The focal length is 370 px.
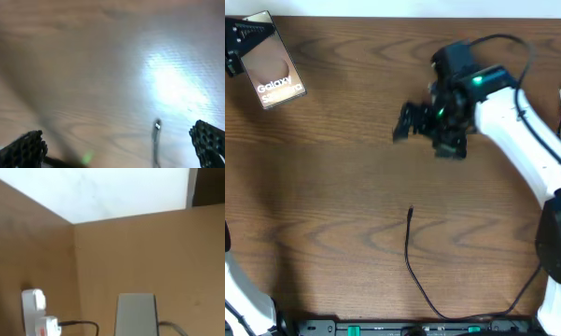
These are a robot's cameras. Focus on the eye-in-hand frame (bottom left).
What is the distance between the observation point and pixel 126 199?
0.875m

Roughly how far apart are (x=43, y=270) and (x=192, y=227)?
1.560ft

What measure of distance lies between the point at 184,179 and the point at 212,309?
452mm

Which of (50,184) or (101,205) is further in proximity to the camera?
(101,205)

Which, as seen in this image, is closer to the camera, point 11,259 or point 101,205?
point 11,259

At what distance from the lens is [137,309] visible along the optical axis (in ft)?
0.364

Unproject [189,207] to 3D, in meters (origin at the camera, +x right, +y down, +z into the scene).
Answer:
(0.232, -0.131, 1.109)

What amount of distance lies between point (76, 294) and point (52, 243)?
21.6 cm

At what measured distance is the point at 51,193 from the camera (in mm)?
786

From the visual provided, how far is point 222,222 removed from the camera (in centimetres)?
109.1

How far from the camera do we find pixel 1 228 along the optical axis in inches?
27.65

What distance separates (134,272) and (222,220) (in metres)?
0.306

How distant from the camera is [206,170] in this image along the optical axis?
3.615ft

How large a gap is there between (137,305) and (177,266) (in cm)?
100.8

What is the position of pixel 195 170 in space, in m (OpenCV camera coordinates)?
(0.172, -0.167, 0.770)

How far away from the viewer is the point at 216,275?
107.9cm

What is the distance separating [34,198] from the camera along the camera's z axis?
0.864 metres

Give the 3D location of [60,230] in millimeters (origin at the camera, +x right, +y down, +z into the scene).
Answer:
(-144, -58, 1059)

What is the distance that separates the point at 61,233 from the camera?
3.498 ft

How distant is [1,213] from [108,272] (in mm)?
492
